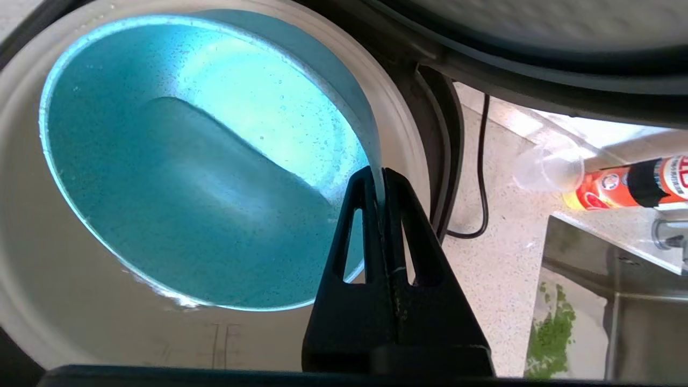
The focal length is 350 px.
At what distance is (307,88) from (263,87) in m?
0.020

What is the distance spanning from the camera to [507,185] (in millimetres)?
508

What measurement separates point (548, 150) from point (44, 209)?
0.551 m

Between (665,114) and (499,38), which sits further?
(499,38)

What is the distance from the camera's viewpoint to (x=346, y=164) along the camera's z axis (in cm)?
16.0

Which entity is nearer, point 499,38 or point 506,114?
point 499,38

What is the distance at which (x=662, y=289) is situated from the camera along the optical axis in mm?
752

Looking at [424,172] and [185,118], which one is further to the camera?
[424,172]

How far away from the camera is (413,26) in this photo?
218mm

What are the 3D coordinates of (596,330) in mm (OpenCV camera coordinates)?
(597, 328, 817)

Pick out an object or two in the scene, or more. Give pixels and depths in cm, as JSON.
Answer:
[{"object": "orange-labelled bottle", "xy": [633, 183], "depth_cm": 45.6}, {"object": "blue bowl", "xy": [182, 160], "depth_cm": 16.2}, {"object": "inner pot", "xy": [48, 300], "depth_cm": 17.8}, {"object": "counter", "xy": [500, 258], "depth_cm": 48.0}]

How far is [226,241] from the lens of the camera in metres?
0.168

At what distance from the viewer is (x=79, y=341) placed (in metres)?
0.181

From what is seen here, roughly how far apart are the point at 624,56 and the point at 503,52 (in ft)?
0.204

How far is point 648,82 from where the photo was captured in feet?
0.430

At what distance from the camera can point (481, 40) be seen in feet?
0.648

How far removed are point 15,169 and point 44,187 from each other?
1.8 cm

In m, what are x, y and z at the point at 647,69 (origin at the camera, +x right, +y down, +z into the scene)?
(0.116, -0.048, 0.133)
